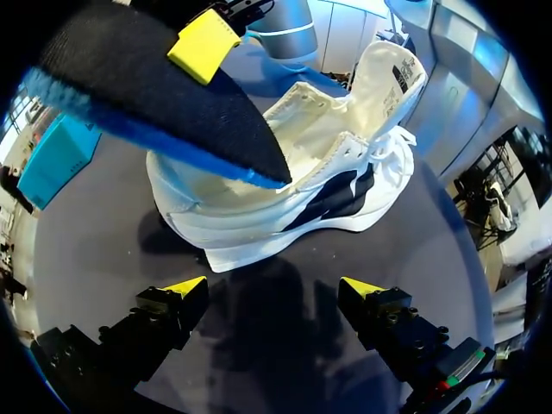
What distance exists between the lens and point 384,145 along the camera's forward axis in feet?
0.387

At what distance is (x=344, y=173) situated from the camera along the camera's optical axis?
0.116m

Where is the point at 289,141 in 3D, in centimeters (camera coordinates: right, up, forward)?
(1.4, 6.4, 15.9)

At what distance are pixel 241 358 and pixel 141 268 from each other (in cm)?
14.4

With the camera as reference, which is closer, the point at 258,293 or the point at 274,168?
the point at 274,168

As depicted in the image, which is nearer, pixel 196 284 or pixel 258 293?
pixel 196 284

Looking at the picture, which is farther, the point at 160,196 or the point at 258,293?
the point at 258,293

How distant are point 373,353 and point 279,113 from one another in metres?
0.243

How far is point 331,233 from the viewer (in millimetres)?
186

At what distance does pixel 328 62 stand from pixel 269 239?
9.048 feet

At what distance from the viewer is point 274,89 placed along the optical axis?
1.102 ft

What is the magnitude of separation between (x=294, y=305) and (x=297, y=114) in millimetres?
166

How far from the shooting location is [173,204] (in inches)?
3.49

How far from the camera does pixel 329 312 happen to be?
14.9 cm

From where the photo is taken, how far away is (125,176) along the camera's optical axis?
0.718 ft

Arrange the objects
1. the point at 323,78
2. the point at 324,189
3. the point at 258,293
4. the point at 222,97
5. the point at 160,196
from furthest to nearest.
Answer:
1. the point at 323,78
2. the point at 258,293
3. the point at 324,189
4. the point at 160,196
5. the point at 222,97

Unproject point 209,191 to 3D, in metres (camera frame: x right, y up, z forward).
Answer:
(-0.034, 0.011, 0.092)

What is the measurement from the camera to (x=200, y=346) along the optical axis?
0.421 ft

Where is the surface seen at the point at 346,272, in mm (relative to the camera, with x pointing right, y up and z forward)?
(73, -62, 167)

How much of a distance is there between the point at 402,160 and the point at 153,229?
0.279m

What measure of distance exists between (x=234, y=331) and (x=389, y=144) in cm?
21.2

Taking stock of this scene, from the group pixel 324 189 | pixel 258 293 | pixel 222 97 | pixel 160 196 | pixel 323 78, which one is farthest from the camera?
pixel 323 78

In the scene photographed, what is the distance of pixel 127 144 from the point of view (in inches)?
10.09
